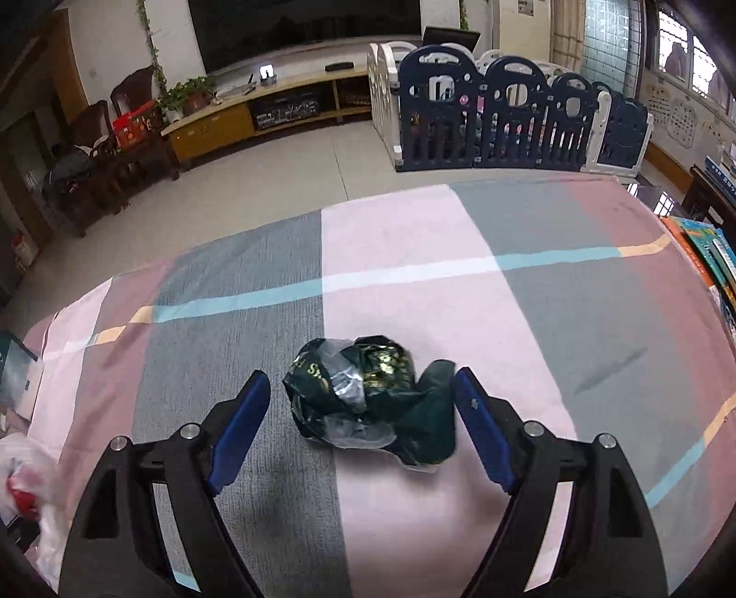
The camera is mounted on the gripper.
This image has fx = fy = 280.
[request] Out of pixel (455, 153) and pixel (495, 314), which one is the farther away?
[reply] pixel (455, 153)
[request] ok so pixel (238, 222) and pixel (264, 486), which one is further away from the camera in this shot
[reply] pixel (238, 222)
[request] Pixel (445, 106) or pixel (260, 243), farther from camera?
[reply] pixel (445, 106)
